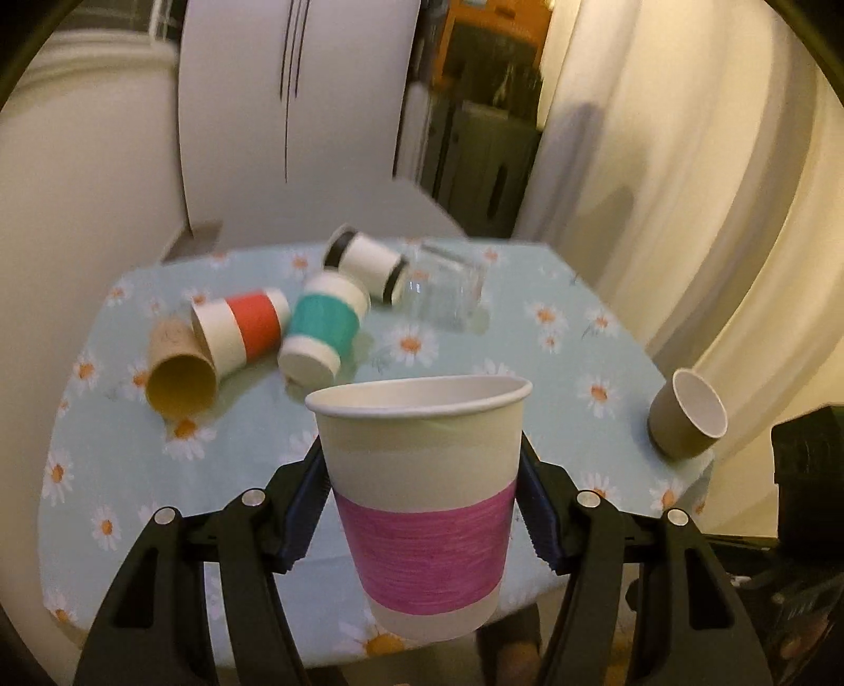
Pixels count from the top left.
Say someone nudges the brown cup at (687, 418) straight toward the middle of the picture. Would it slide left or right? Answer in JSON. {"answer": "left"}
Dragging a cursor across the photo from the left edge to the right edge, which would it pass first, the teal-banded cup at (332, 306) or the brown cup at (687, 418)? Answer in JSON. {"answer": "the teal-banded cup"}
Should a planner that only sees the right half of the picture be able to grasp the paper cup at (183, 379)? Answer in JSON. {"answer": "no"}
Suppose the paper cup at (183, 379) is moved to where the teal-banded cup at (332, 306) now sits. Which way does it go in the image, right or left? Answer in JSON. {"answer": "right"}
